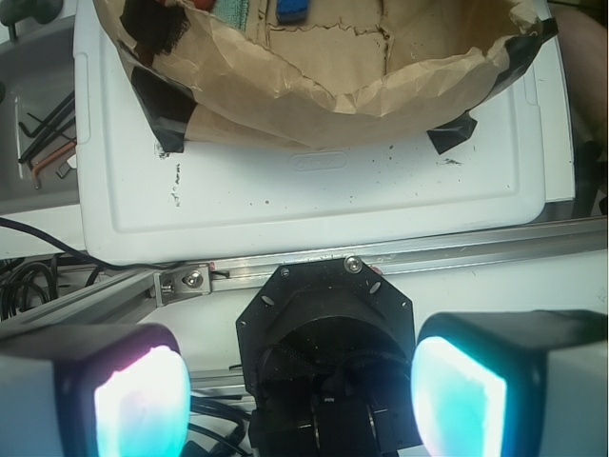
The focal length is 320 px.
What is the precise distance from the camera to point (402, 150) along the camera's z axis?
239 millimetres

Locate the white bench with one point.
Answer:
[314,190]

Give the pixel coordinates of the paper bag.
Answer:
[314,82]
